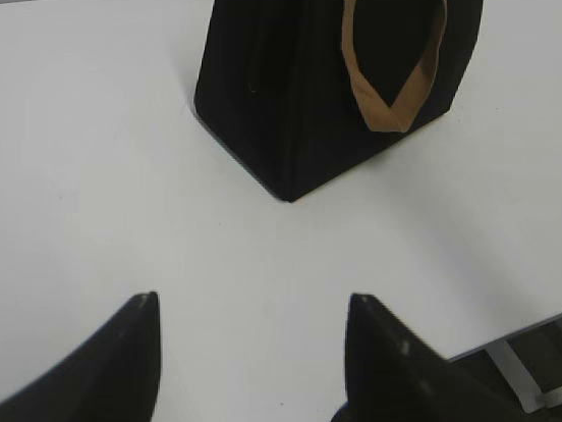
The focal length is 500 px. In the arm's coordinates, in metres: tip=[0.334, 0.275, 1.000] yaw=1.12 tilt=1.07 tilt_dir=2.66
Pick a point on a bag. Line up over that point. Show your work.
Bag: pixel (325, 81)
Spot straight below the gripper: below the image
Error right in the image ~ 0.067 m
Error up in the image ~ 0.273 m
Image right, in the arm's axes = (cos(yaw), sin(yaw)) = (cos(1.12), sin(1.12)) = (0.436, 0.900)
Image up, in the arm's axes = (-sin(yaw), cos(yaw)) = (-0.900, 0.436)
Move = error right * image right + error up * image up = 0.067 * (0.436, 0.900) + 0.273 * (-0.900, 0.436) = (-0.216, 0.179) m
Goal = tip + move = (0.334, 0.275) + (-0.216, 0.179) = (0.118, 0.454) m
Length of the move = sqrt((-0.216)**2 + 0.179**2) = 0.281 m
Lined up already (within 0.02 m)? 0.281 >= 0.02, so no
